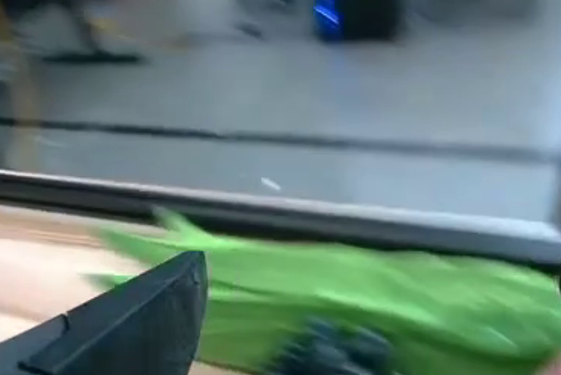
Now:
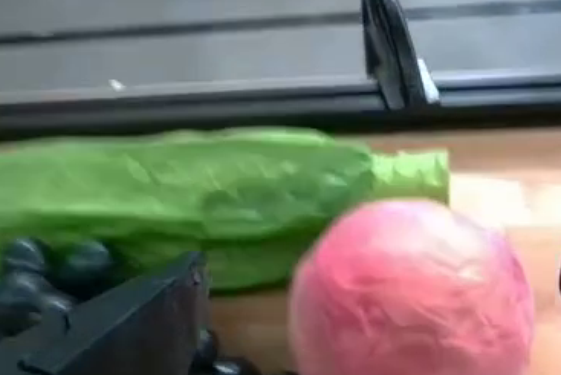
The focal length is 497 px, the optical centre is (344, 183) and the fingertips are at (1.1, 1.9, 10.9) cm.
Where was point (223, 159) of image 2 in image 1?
[476, 286]
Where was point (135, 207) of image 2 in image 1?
[406, 311]
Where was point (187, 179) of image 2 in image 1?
[448, 297]
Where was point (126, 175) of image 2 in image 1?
[397, 284]
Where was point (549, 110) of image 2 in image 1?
out of view
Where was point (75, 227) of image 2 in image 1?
[353, 316]
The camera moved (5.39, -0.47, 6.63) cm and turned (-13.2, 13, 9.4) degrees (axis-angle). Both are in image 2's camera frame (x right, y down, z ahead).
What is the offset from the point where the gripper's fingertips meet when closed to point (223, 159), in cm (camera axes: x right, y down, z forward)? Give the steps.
Match in image 1: (476, 286)
Lens distortion: small
Without the rotation = (476, 286) rotated by (13.2, -13, -9.4) degrees = (364, 156)
Shift in x = 364 − 223 = 141 px
Pixels from centre = 364 − 344 = 20 px
Depth = (focal length × move right − pixels from centre × move ahead) / shift = (497 × 5.39 − 20 × 6.63) / 141 = (2678.83 − 132.6) / 141 = 2546.23 / 141 = 18.1 cm
Right of the camera = (x − centre x) × depth / focal length = (223 − 344) × 18.1 / 497 = -4.4 cm
Down from the camera = (y − centre y) × depth / focal length = (159 − 183) × 18.1 / 497 = -0.9 cm
From the fingertips = (right, down, depth) − fingertips = (-4.4, -0.9, 18.1) − (1.1, 1.9, 10.9) = (-5.5, -2.8, 7.2) cm
If I closed now, would that point be between the fingertips? no
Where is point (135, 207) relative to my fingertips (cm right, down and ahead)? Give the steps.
Match in image 1: (406, 311)
Lens distortion: small
Without the rotation = (406, 311) rotated by (13.2, -13, -9.4) degrees = (303, 191)
Shift in x = 303 − 135 = 168 px
Pixels from centre = 303 − 344 = -41 px
Depth = (focal length × move right − pixels from centre × move ahead) / shift = (497 × 5.39 − (-41) × 6.63) / 168 = (2678.83 − (-271.83)) / 168 = 2950.66 / 168 = 17.6 cm
Right of the camera = (x − centre x) × depth / focal length = (135 − 344) × 17.6 / 497 = -7.4 cm
Down from the camera = (y − centre y) × depth / focal length = (207 − 183) × 17.6 / 497 = 0.8 cm
From the fingertips = (right, down, depth) − fingertips = (-7.4, 0.8, 17.6) − (1.1, 1.9, 10.9) = (-8.5, -1.1, 6.7) cm
If I closed now, would that point be between the fingertips? no
